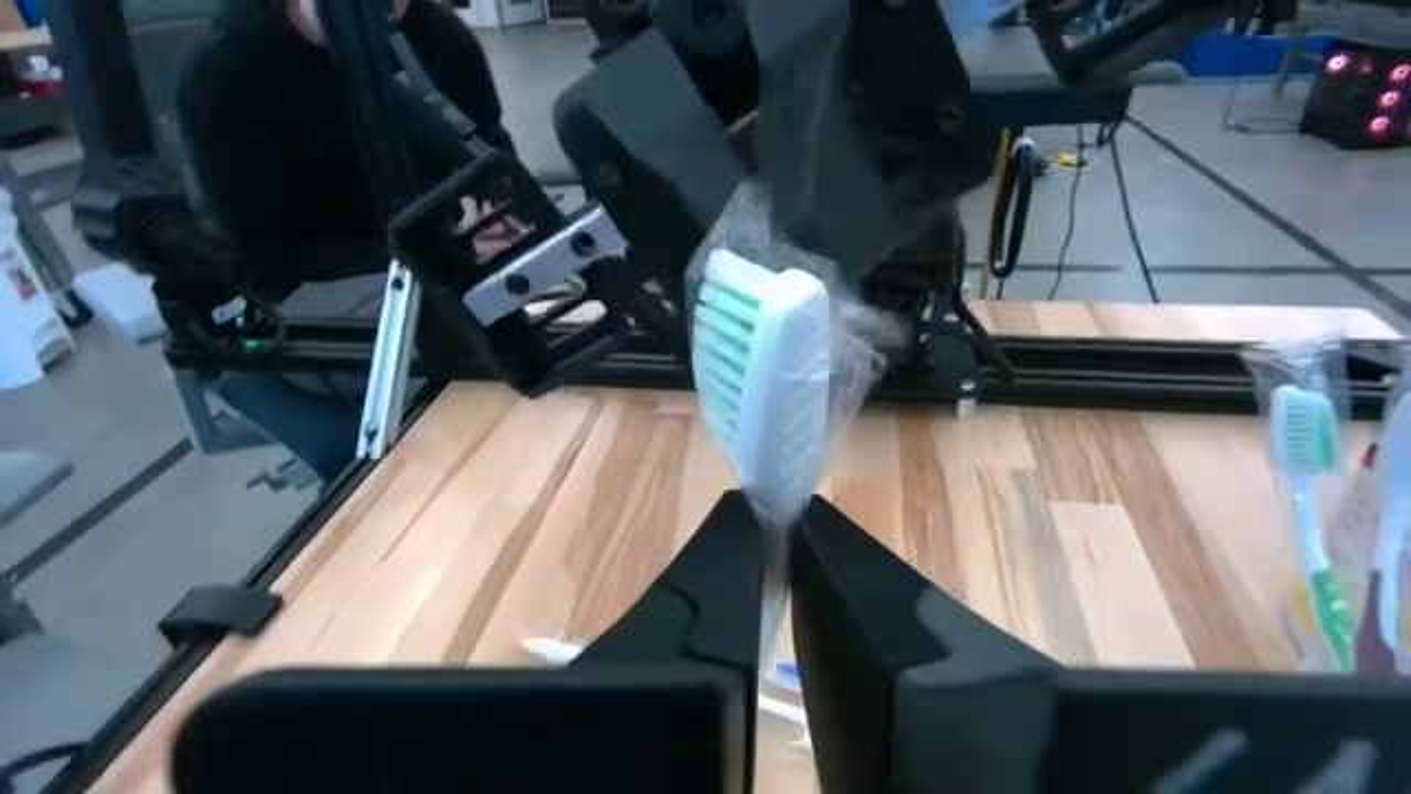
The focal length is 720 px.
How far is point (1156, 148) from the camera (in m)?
3.949
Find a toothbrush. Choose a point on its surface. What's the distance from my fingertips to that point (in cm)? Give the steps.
Where the fingertips would meet: at (773, 520), depth ≈ 10.9 cm
Toothbrush: at (1306, 444), depth ≈ 24.1 cm
Ahead = object depth - fingertip depth = 24.1 - 10.9 = 13.2 cm
Right of the fingertips ≈ 19.4 cm
Down from the fingertips ≈ -0.3 cm
Distance = sqrt(ahead^2 + right^2 + down^2) = sqrt(13.2^2 + 19.4^2 + (-0.3)^2) = 23.5 cm
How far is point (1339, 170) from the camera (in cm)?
344.0
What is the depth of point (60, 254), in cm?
263.0
